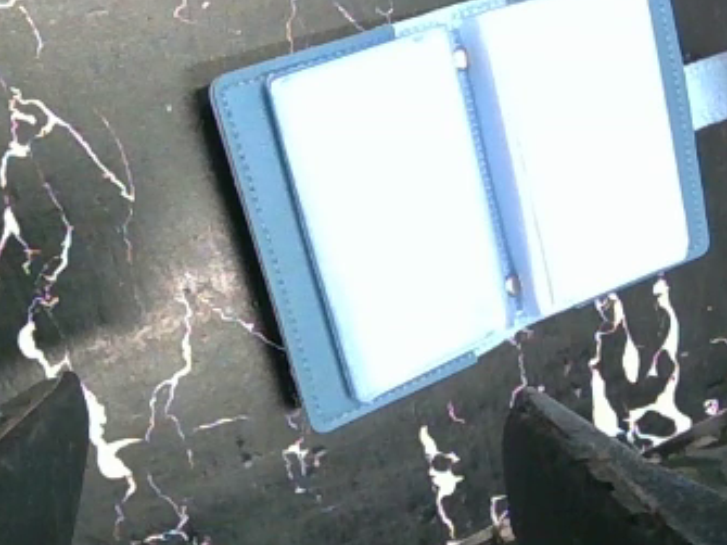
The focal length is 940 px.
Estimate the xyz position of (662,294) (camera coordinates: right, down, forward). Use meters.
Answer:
(0.103, 0.008, 0.331)

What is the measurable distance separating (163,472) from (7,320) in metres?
0.063

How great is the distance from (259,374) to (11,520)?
16.5 centimetres

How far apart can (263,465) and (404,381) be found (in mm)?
50

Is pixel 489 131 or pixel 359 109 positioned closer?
pixel 359 109

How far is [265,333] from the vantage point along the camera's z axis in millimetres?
274

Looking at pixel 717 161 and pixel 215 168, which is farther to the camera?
pixel 717 161

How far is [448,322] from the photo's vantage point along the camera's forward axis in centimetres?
28.1

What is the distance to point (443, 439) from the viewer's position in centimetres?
30.5

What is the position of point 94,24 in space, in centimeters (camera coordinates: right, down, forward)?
(-7.0, -6.5, 24.2)

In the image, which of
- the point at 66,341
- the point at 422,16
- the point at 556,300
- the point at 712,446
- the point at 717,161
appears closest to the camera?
the point at 66,341

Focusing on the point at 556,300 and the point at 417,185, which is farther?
the point at 556,300

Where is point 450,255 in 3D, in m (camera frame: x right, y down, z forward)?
(0.025, -0.005, 0.279)

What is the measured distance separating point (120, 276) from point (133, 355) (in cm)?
2.3

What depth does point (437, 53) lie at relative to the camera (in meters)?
0.269

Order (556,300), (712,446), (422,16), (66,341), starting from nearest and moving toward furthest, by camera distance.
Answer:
(66,341) < (422,16) < (556,300) < (712,446)

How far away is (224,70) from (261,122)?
0.070 ft

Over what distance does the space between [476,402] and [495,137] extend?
3.38 inches

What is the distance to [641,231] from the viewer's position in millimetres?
308

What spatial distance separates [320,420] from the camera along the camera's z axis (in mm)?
271

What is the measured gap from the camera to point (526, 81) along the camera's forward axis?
28.3 centimetres

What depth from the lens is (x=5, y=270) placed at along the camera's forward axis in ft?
0.794

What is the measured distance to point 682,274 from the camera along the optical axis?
334 mm
